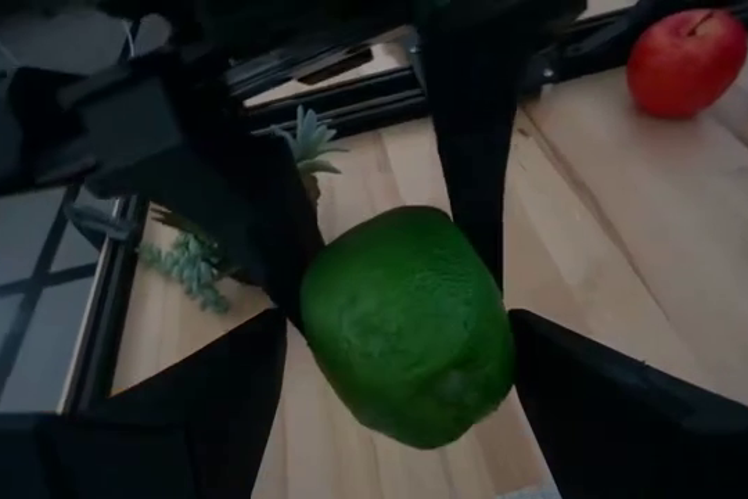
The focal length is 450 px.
Q: Seen from behind a backlit sign showing this photo, does the fruit at column 409, row 337 appear to the left or right of the apple?
A: right
Q: In a camera frame with z pointing forward, is the z-offset from the fruit at column 409, row 337 to the apple positive or negative?
A: positive
Q: Would the apple have to move rightward in the image to sit directly above or below the fruit at column 409, row 337?
A: no
Q: Flicking between left and right images of a stereo camera here, which would appear to jump less: the apple or the fruit at column 409, row 337?
A: the apple
